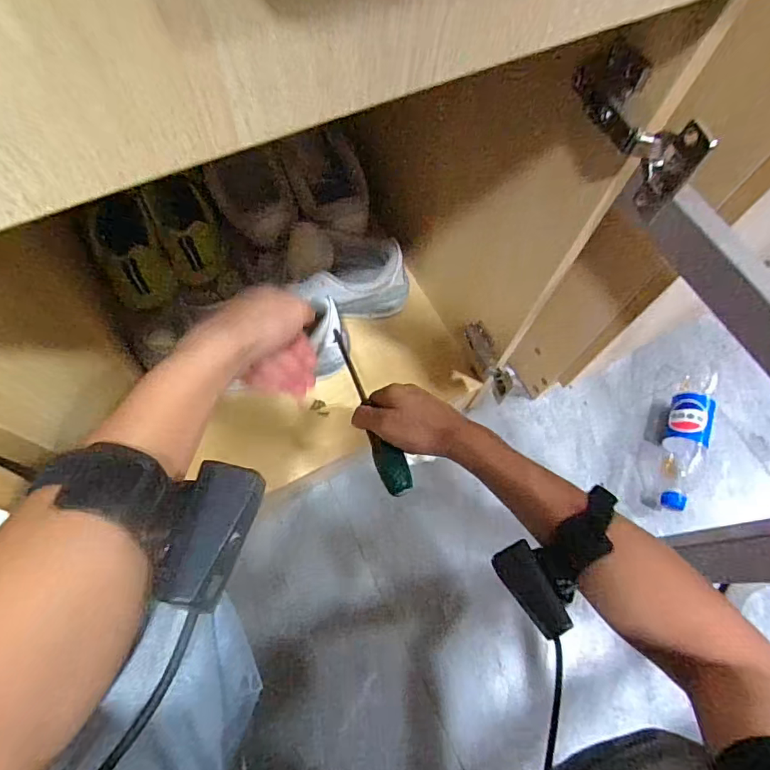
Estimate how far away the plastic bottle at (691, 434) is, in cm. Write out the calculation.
Endpoints: (706, 377), (679, 512)
Real span ≈ 20.1 cm
Span in the image = sqrt((706 - 679)^2 + (512 - 377)^2) = 138 px
Focal length ≈ 500 px
Depth = focal length * real span / span in the image = 500 * 20.1 / 138 = 72.8 cm
